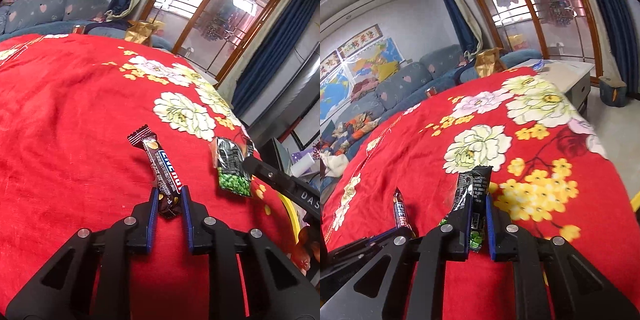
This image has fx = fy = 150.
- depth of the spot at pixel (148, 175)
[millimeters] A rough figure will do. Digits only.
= 139
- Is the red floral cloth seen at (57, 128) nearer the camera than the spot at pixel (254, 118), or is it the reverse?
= red floral cloth seen at (57, 128)
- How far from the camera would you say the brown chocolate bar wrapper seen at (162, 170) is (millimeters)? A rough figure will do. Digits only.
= 116
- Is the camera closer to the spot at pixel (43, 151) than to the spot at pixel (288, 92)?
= Yes
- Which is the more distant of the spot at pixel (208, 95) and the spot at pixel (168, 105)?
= spot at pixel (208, 95)
